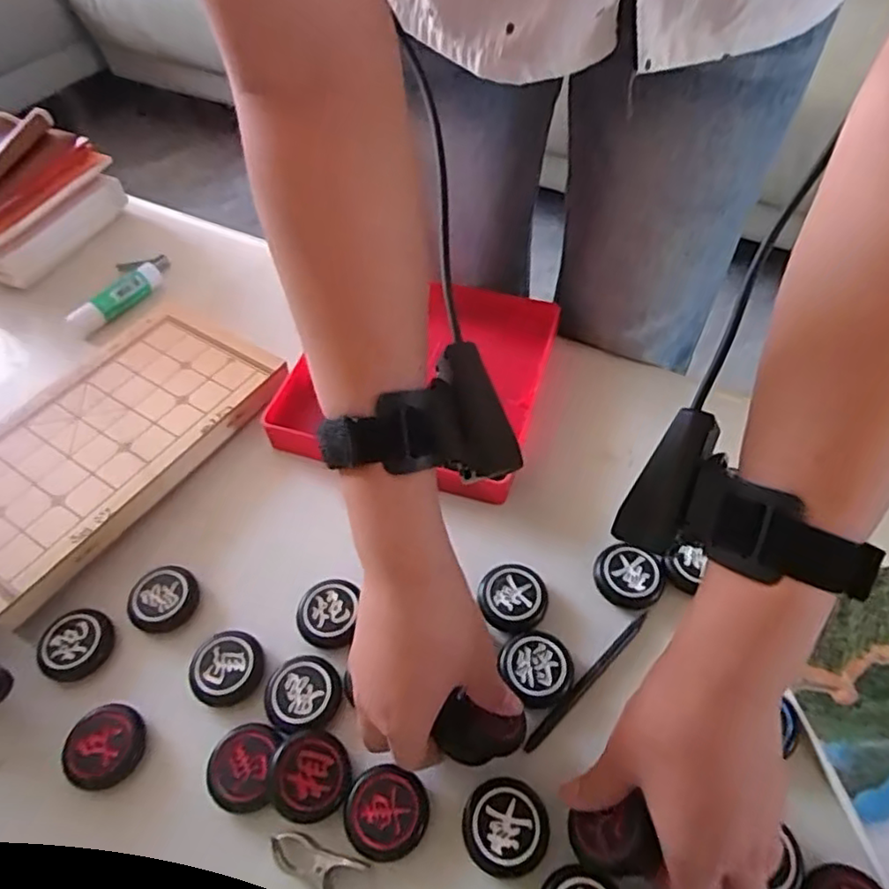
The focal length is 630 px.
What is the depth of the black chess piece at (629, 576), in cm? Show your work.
Opposite edges: (593, 576), (665, 576)
Physical span ~ 4.8 cm
Span in pixels = 665 - 593 = 72 px
Distance from the camera = focal length * physical span / span in pixels = 630 * 4.8 / 72 = 42.0 cm
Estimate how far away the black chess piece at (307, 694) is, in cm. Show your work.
Opposite edges: (303, 655), (303, 731)
Physical span ~ 4.5 cm
Span in pixels = 731 - 655 = 76 px
Distance from the camera = focal length * physical span / span in pixels = 630 * 4.5 / 76 = 37.3 cm
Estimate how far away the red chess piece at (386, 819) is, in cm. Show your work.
Opposite edges: (386, 764), (386, 862)
Physical span ~ 5.3 cm
Span in pixels = 862 - 764 = 98 px
Distance from the camera = focal length * physical span / span in pixels = 630 * 5.3 / 98 = 34.1 cm
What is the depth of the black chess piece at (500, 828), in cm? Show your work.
Opposite edges: (505, 777), (505, 879)
Physical span ~ 5.5 cm
Span in pixels = 879 - 777 = 102 px
Distance from the camera = focal length * physical span / span in pixels = 630 * 5.5 / 102 = 34.0 cm
